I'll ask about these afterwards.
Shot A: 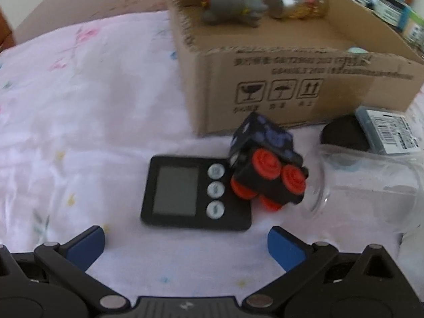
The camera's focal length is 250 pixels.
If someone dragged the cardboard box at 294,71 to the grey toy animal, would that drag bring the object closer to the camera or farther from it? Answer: Farther
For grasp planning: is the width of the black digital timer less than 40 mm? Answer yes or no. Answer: No
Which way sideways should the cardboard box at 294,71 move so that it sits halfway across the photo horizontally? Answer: Left
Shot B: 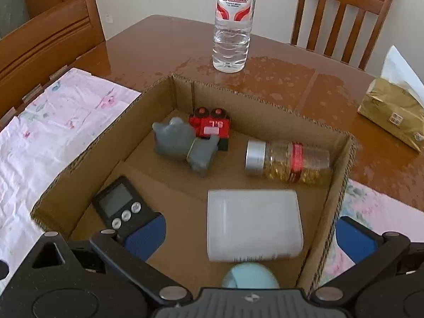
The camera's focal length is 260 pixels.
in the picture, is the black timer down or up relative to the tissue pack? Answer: Down
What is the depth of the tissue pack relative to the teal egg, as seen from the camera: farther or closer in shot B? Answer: Farther
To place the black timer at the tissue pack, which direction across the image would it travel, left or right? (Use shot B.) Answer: Right
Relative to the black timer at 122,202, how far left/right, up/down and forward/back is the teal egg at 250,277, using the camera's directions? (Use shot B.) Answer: Right by 137 mm, down by 55 mm, back by 44 mm
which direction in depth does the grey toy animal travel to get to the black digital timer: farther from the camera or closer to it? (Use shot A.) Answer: Closer
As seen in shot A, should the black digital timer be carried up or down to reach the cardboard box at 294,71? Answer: Up
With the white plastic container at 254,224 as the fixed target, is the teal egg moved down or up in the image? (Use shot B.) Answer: Up
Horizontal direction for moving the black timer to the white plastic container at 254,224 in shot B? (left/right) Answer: Right
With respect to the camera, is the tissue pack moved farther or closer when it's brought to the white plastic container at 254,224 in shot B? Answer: Closer
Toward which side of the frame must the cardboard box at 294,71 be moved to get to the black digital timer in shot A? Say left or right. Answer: Left
